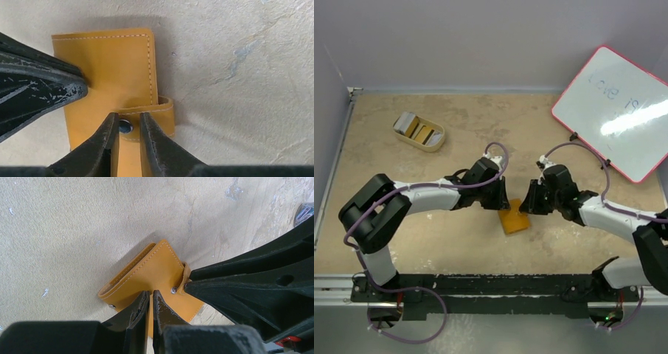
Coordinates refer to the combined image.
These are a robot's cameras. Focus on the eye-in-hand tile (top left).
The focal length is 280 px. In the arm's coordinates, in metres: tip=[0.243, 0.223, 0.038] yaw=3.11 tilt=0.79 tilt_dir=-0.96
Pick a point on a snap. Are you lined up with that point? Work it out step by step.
Snap: pixel (125, 126)
Where the gripper would land if it went straight down: (136, 112)
Offset right in the image: about -0.006 m
Offset up in the image: about -0.009 m
Image right, in the arm's axes = (cos(yaw), sin(yaw)) = (cos(3.11), sin(3.11)) = (-1.000, 0.032)
Image up, in the arm's axes = (-sin(yaw), cos(yaw)) = (-0.032, -1.000)
Move = offset right * image right + offset up * image up = -0.006 * (-1.000, 0.032) + (-0.009) * (-0.032, -1.000) = (0.006, 0.009) m
Target = tip + move = (0.243, 0.223) + (0.006, 0.009) = (0.249, 0.232) m
Length of the move = sqrt(0.006^2 + 0.009^2) = 0.011 m
Lined up (within 0.02 m)? 0.011 < 0.02, so yes
